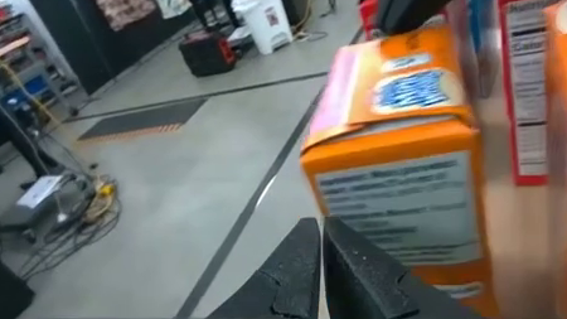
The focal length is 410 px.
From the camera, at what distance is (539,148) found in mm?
207

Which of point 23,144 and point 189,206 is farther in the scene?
point 23,144

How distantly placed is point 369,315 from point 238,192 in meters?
2.138

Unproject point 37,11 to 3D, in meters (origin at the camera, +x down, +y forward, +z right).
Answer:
(-1.572, 4.328, -2.629)

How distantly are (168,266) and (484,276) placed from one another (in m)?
1.935

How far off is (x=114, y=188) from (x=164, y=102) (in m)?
1.320

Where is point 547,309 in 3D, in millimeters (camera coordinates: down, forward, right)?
(63, 169, 111)

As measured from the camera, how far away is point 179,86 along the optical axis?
4054mm

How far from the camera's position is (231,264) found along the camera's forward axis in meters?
1.751

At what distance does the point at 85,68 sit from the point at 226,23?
185.9 cm

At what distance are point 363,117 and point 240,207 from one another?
199.9 cm

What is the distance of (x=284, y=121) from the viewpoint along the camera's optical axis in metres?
2.654

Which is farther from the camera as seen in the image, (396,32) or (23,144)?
(23,144)

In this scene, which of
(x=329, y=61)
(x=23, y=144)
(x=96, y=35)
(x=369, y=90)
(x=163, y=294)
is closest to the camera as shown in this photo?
(x=369, y=90)

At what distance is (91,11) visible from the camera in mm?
4849

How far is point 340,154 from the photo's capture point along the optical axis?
0.309ft

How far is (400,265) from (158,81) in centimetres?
474.0

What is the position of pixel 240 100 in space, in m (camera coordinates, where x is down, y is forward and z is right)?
(-0.465, 3.223, -0.343)

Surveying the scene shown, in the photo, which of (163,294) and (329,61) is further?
(329,61)

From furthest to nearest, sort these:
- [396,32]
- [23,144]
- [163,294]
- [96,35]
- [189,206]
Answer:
[96,35] > [23,144] > [189,206] > [163,294] > [396,32]

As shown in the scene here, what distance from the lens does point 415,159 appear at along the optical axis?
0.290ft

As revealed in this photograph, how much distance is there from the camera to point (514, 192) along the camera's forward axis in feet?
0.743

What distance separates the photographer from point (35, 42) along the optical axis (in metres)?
4.518
